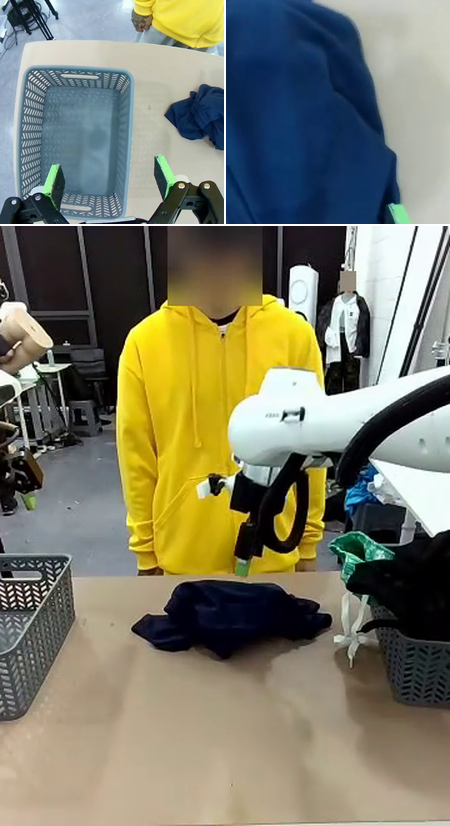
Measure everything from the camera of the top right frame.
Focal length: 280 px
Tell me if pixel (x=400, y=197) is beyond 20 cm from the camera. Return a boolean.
true

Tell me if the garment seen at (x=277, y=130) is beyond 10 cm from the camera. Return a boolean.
true

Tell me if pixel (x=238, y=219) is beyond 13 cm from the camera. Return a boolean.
true

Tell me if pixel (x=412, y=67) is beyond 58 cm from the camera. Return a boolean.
false

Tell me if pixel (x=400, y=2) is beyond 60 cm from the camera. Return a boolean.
false

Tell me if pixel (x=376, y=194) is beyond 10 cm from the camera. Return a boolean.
true

